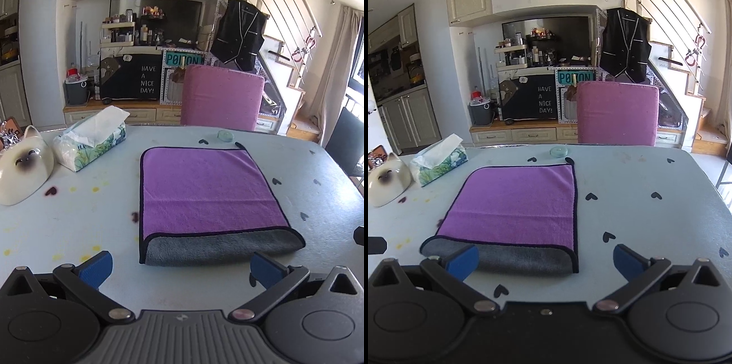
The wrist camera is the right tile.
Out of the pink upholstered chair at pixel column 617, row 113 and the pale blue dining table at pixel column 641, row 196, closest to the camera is the pale blue dining table.
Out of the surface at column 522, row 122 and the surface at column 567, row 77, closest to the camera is the surface at column 567, row 77.
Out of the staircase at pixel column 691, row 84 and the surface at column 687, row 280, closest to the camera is the surface at column 687, row 280.
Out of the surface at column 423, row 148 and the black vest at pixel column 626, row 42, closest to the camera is the black vest at pixel column 626, row 42.
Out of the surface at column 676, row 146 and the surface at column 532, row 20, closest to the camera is the surface at column 532, row 20.
